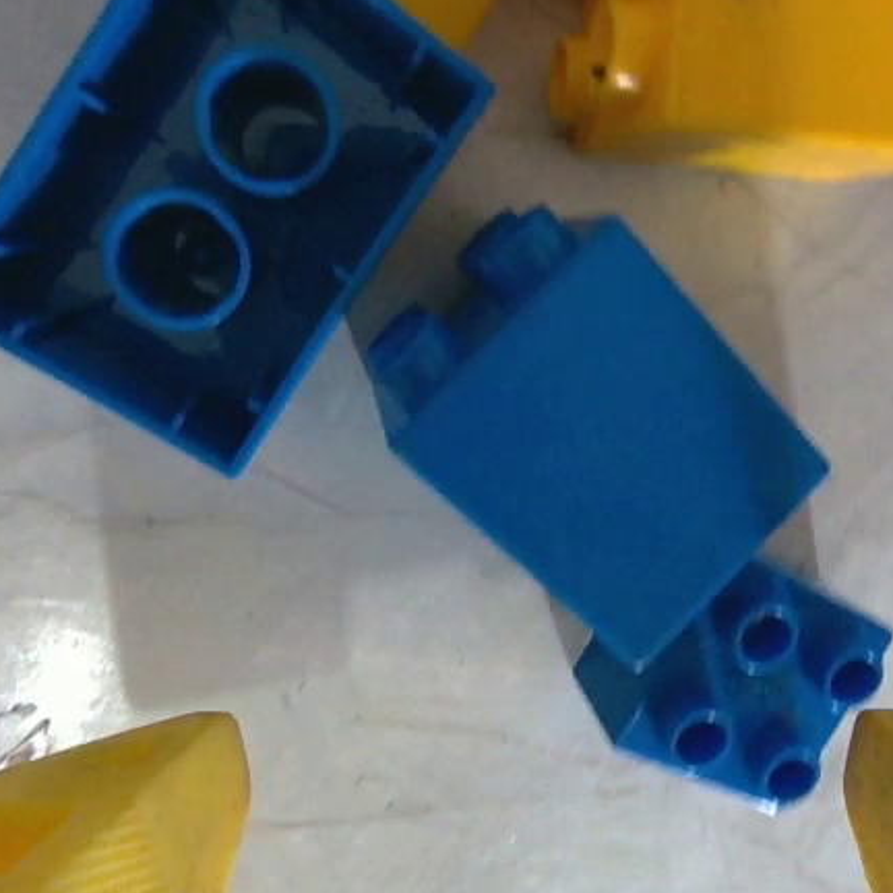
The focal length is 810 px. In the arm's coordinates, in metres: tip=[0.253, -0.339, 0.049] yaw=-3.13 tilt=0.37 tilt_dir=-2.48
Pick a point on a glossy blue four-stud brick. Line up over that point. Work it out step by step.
Glossy blue four-stud brick: at (741, 705)
Spot straight below the gripper: (485, 644)
Offset right in the image ≈ 0.031 m
Offset up in the image ≈ -0.004 m
Image right, in the arm's axes = (cos(yaw), sin(yaw)) = (cos(-3.13), sin(-3.13)) = (-1.000, -0.012)
Image up, in the arm's axes = (-sin(yaw), cos(yaw)) = (0.012, -1.000)
Move = offset right · image right + offset up · image up = 0.031 · (-1.000, -0.012) + (-0.004) · (0.012, -1.000) = (-0.031, 0.004) m
New position = tip + move = (0.253, -0.339) + (-0.031, 0.004) = (0.222, -0.335) m
Distance to move = √((-0.031)² + 0.004²) = 0.031 m
Lined up before moving (within 0.02 m)? 0.031 ≥ 0.02, so no
